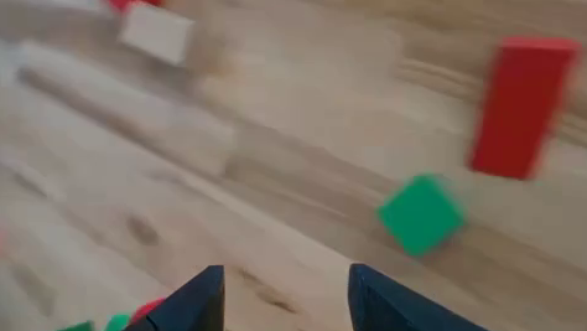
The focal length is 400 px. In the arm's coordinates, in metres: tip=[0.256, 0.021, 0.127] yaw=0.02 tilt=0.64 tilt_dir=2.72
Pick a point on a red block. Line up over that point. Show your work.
Red block: at (520, 105)
Spot straight below the gripper: (398, 230)
Offset right in the image ≈ 0.048 m
Offset up in the image ≈ 0.059 m
Image right, in the arm's axes = (cos(yaw), sin(yaw)) = (cos(0.02), sin(0.02)) = (1.000, 0.020)
Image up, in the arm's axes = (-sin(yaw), cos(yaw)) = (-0.020, 1.000)
Move = offset right · image right + offset up · image up = 0.048 · (1.000, 0.020) + 0.059 · (-0.020, 1.000) = (0.047, 0.060) m
Goal = tip + move = (0.256, 0.021) + (0.047, 0.060) = (0.303, 0.081) m
Distance to move = √(0.047² + 0.060²) = 0.076 m
Lined up to begin with (within 0.02 m)? 0.076 ≥ 0.02, so no
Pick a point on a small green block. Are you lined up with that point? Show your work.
Small green block: at (421, 213)
Spot straight below the gripper: (398, 230)
Offset right in the image ≈ 0.010 m
Offset up in the image ≈ 0.009 m
Image right, in the arm's axes = (cos(yaw), sin(yaw)) = (cos(0.02), sin(0.02)) = (1.000, 0.020)
Image up, in the arm's axes = (-sin(yaw), cos(yaw)) = (-0.020, 1.000)
Move = offset right · image right + offset up · image up = 0.010 · (1.000, 0.020) + 0.009 · (-0.020, 1.000) = (0.010, 0.009) m
Goal = tip + move = (0.256, 0.021) + (0.010, 0.009) = (0.266, 0.030) m
Distance to move = √(0.010² + 0.009²) = 0.013 m
Lined up (within 0.02 m)? 0.013 < 0.02, so yes
